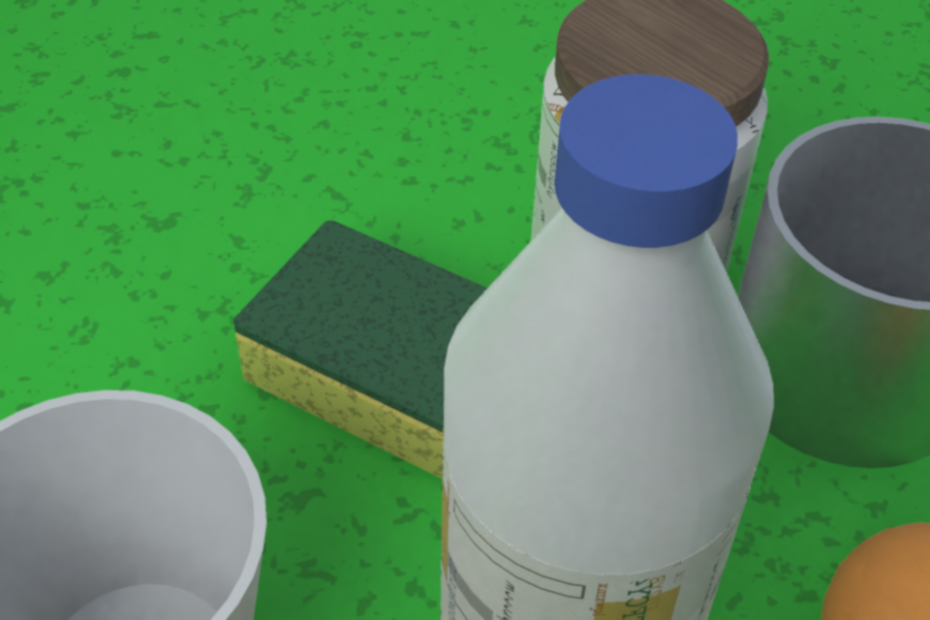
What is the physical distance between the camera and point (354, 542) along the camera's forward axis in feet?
1.363

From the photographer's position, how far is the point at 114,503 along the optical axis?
1.234 ft

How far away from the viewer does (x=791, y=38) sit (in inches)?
23.52

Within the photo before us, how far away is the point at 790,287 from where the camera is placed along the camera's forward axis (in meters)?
0.403

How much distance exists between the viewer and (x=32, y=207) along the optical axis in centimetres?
51.4

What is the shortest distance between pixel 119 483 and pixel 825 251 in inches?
10.47

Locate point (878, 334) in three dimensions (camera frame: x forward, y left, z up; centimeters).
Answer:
(39.0, -12.4, -0.7)

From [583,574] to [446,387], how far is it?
0.047 meters

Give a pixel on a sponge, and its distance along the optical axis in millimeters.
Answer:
(358,339), 429 millimeters

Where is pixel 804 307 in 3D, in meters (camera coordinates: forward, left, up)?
(0.401, -0.105, 0.001)

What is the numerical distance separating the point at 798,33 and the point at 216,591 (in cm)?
37.7

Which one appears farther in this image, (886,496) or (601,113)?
(886,496)

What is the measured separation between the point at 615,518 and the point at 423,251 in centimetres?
26.7

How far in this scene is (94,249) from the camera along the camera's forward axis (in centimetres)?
49.9

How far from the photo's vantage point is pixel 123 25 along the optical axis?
0.594 meters

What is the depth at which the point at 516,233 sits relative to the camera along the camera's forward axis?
0.509 m

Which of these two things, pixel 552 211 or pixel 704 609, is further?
pixel 552 211

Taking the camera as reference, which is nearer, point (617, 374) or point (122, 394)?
point (617, 374)
